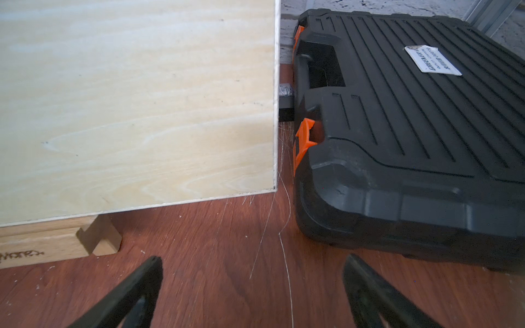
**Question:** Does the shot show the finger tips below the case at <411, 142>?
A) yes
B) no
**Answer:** A) yes

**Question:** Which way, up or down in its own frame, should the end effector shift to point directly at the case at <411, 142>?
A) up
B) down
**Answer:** A) up

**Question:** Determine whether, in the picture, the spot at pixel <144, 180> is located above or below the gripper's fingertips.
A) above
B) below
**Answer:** A) above

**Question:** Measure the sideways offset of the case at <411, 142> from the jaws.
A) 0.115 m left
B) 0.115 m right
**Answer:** B) 0.115 m right

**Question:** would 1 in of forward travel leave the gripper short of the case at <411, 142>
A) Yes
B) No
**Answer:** A) Yes

